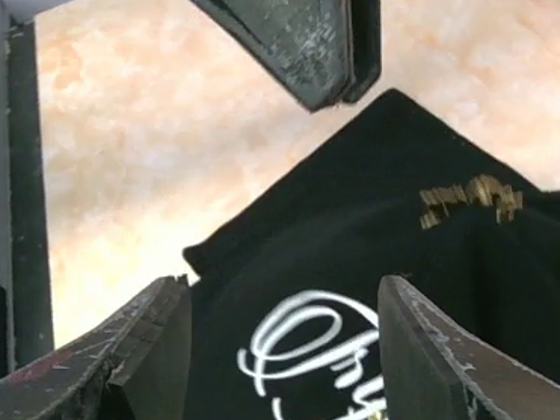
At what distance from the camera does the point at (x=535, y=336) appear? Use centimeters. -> Maybe 31.7 centimeters.
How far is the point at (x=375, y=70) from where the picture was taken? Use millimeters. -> Roughly 172 millimeters from the viewpoint.
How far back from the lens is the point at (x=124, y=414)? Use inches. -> 3.9 inches from the camera.
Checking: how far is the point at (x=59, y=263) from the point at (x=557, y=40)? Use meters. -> Best guess: 0.397 meters.
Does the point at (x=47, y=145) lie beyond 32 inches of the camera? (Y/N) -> N
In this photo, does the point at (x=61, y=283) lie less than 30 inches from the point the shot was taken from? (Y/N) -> Y
